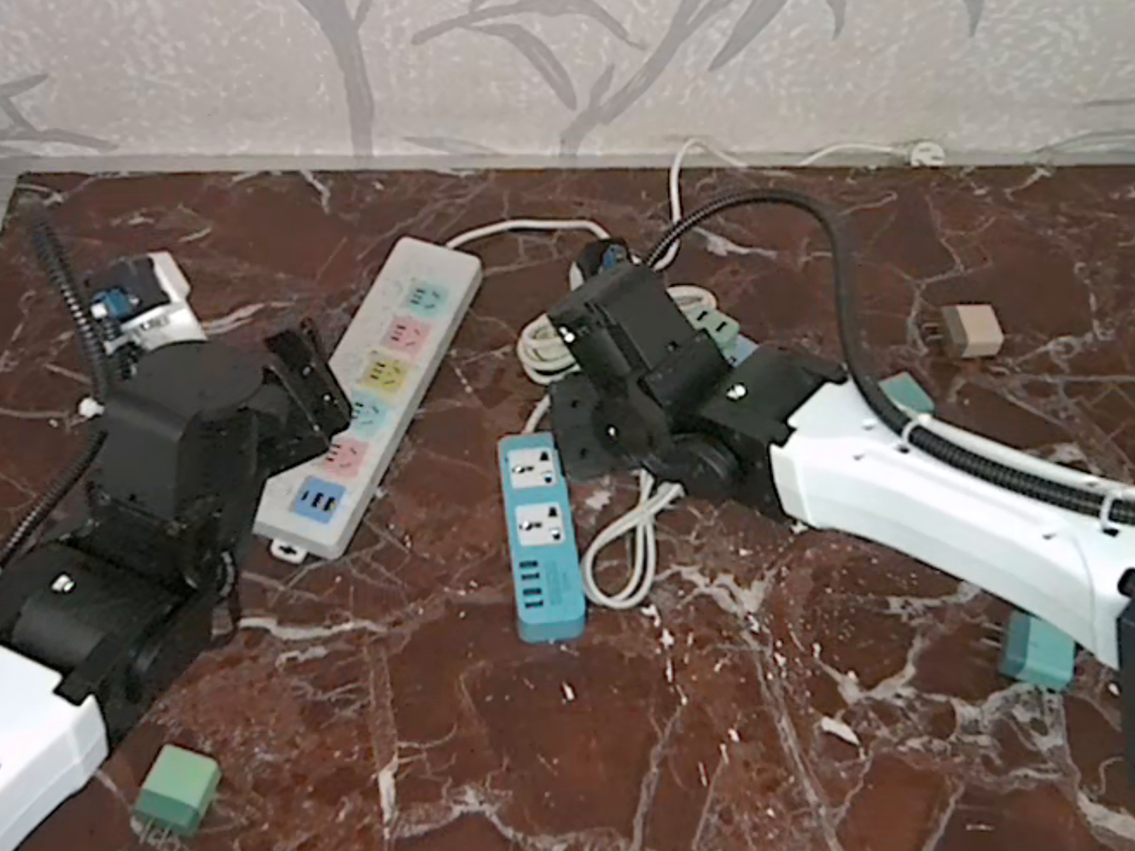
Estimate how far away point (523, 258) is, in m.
1.181
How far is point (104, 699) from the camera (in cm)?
52.8
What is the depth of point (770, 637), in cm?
94.3
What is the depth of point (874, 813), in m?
0.864
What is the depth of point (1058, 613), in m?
0.531
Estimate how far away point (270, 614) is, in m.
0.951
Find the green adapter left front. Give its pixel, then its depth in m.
(179, 791), 0.847 m
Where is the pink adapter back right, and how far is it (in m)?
(974, 332), 1.097 m
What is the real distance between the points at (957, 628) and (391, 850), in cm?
43.9
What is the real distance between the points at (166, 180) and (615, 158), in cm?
44.5
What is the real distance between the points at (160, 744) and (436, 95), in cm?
63.3
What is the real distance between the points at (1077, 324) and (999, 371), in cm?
9.9
